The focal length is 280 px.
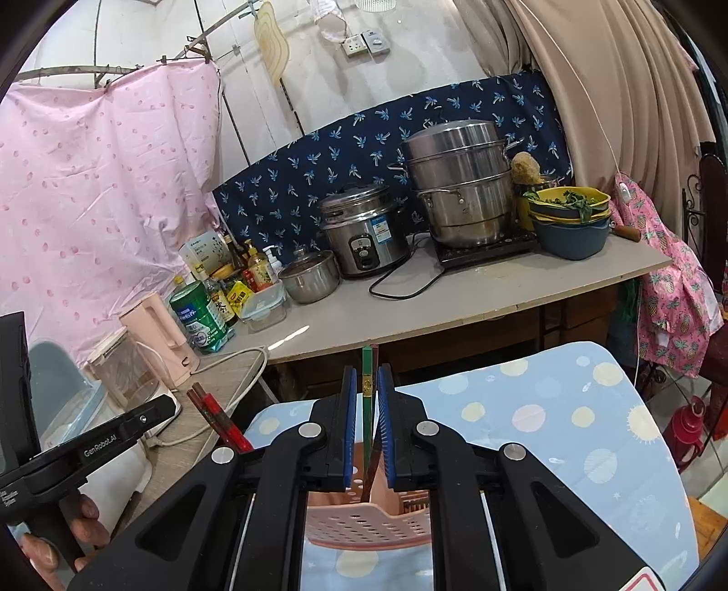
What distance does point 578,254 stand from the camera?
0.529m

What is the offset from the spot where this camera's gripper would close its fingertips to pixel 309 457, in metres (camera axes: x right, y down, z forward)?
(-0.016, 0.005, -0.061)

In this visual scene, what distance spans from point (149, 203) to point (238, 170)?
1.553 feet

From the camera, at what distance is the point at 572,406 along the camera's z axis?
0.291 meters

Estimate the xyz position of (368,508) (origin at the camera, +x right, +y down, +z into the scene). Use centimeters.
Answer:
(0.2, 15.2, 17.1)

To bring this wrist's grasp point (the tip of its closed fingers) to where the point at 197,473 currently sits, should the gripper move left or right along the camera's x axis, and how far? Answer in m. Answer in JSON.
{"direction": "left", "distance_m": 0.042}

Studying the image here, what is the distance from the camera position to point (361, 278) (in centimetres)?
88.5

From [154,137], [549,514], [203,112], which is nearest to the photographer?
[549,514]

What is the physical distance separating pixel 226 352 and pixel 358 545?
2.197ft

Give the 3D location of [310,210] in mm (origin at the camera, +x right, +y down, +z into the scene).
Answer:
(-221, -381, 1069)

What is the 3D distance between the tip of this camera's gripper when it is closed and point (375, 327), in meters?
0.479

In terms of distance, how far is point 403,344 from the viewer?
687 millimetres

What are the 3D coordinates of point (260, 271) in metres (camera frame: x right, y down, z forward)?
(-0.390, -0.126, 0.990)

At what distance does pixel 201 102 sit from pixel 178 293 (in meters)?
0.849

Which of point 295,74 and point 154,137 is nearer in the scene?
point 154,137

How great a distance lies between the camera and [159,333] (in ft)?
1.855

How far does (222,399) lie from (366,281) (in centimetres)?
53.2

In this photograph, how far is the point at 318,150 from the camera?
0.925 meters

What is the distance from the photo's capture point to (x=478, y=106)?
767mm

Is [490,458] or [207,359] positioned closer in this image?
[490,458]

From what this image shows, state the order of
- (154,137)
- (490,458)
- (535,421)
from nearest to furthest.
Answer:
(490,458), (535,421), (154,137)

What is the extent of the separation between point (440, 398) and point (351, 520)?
0.864 feet

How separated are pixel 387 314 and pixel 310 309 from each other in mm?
272

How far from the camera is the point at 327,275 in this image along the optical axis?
33.14 inches

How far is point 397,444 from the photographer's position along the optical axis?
7.0 cm

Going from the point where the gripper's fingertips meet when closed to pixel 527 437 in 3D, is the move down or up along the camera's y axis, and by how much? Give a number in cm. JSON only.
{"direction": "down", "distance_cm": 13.2}

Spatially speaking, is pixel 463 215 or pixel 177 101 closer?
pixel 463 215
